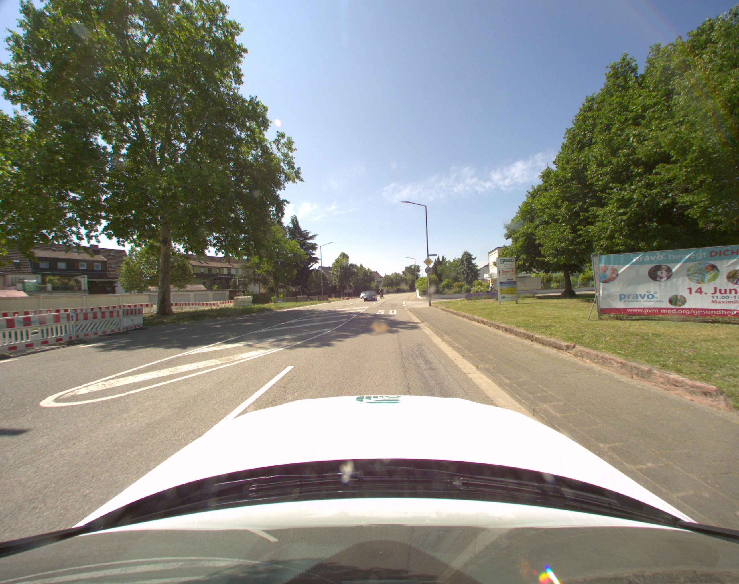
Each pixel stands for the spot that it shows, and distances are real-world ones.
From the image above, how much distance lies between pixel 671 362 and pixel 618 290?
5053 mm

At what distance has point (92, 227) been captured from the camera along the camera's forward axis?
16.8 m

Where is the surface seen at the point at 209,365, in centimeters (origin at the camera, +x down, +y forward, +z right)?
(159, 593, -355)

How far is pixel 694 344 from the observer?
16.4 ft

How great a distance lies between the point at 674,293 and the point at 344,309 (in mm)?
20704

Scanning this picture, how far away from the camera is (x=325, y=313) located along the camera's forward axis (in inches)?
821

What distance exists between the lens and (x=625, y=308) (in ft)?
26.4

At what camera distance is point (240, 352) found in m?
7.19

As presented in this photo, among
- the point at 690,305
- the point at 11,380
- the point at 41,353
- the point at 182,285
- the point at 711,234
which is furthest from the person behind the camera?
the point at 182,285

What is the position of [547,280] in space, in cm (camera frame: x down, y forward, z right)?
(-137, 3919, 2450)

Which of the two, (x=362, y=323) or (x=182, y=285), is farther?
(x=182, y=285)

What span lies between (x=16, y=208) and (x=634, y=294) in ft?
74.7

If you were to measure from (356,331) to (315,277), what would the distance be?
48.6 meters

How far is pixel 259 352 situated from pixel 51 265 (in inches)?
2318

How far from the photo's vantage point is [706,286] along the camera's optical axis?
706 cm

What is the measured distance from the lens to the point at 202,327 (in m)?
13.5

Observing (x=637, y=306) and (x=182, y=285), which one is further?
(x=182, y=285)

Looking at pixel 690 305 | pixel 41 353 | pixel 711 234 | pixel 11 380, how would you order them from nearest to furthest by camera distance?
pixel 11 380
pixel 690 305
pixel 41 353
pixel 711 234

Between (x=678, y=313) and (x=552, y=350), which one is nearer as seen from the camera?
(x=552, y=350)

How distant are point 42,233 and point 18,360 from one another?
979 centimetres

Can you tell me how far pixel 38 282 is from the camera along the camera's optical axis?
40.2 metres

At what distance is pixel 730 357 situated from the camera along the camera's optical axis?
403cm

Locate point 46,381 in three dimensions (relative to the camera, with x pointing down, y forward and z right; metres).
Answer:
(1.61, 4.97, -5.89)
